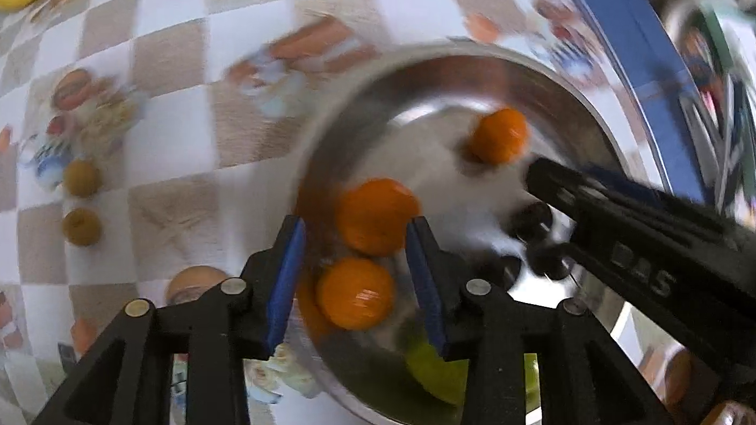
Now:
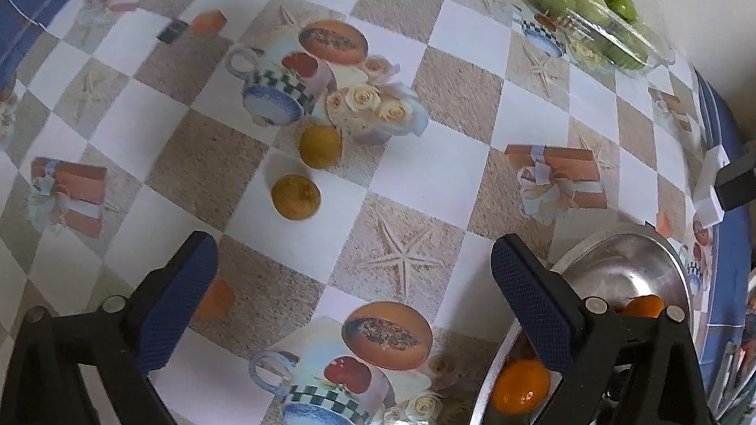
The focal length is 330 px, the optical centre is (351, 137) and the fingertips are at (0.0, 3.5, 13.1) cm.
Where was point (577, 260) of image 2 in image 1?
[327, 129]
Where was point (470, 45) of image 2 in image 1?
[170, 11]
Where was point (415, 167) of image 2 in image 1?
[152, 145]
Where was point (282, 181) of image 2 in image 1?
[63, 222]
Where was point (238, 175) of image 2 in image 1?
[55, 236]
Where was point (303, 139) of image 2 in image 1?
[66, 182]
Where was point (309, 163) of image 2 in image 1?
[83, 195]
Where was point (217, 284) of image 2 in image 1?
[81, 324]
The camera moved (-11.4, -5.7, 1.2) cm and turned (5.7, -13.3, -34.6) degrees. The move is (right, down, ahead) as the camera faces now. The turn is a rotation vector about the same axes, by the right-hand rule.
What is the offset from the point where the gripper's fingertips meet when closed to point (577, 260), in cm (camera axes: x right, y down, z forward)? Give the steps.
Same point in image 1: (327, 129)
Lens distortion: too large to triangulate
Estimated depth ≈ 15.5 cm
Right of the camera ≈ 13.6 cm
Down from the camera ≈ 7.5 cm
Offset = (right, down, depth) − fingertips = (13.6, 7.5, 15.5) − (0.0, 3.5, 13.1) = (13.6, 4.0, 2.4) cm
Between the fingers? no
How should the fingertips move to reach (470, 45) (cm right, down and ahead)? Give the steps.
Same point in image 1: (170, 11)
Lens distortion: too large to triangulate
Estimated depth ≈ 24.8 cm
Right of the camera ≈ 9.6 cm
Down from the camera ≈ -7.4 cm
Offset = (right, down, depth) − fingertips = (9.6, -7.4, 24.8) − (0.0, 3.5, 13.1) = (9.6, -10.9, 11.7) cm
Between the fingers? no
